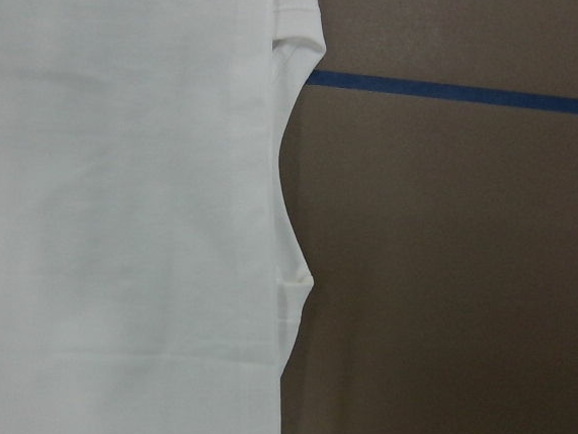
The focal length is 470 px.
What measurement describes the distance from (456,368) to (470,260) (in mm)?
63

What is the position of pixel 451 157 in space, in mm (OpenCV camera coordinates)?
(99, -36, 286)

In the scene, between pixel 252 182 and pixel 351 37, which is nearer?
pixel 252 182

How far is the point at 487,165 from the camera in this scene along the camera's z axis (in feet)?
0.94

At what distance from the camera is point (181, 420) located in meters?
0.25

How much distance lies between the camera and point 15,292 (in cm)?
25.5

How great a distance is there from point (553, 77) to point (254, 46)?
0.19 meters

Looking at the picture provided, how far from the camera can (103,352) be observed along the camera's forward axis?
0.830ft

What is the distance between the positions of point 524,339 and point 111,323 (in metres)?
0.23

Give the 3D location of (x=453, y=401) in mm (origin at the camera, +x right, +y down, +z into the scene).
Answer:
(93, 104, 265)

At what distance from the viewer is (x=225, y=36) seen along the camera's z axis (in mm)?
285

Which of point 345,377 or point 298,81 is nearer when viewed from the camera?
point 345,377

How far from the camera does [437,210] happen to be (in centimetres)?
28.0

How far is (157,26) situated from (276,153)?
0.351ft

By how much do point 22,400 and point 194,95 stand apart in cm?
19.3

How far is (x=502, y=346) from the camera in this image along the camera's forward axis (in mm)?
271

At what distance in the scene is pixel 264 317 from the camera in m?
0.26

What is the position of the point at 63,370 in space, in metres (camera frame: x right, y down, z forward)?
(-0.122, 0.083, 0.250)

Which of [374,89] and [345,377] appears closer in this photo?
[345,377]

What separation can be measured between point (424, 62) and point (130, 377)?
0.25m

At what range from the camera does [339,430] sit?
0.26 metres
